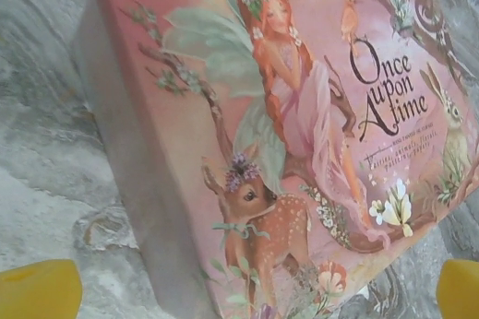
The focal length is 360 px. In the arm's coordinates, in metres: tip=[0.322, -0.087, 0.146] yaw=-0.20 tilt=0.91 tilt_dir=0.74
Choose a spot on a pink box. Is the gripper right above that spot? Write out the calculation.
Pink box: at (305, 106)
Where the gripper would land: (109, 252)
Offset right in the image ~ 0.062 m
Offset up in the image ~ 0.071 m
Image right, in the arm's axes = (cos(yaw), sin(yaw)) = (cos(-0.20), sin(-0.20)) = (0.980, -0.199)
Image up, in the arm's axes = (-sin(yaw), cos(yaw)) = (0.199, 0.980)
Move = offset right * image right + offset up * image up = 0.062 * (0.980, -0.199) + 0.071 * (0.199, 0.980) = (0.075, 0.057) m
New position = tip + move = (0.322, -0.087) + (0.075, 0.057) = (0.397, -0.030) m
Length of the move = sqrt(0.075**2 + 0.057**2) = 0.094 m
Lined up (within 0.02 m)? 0.094 >= 0.02, so no
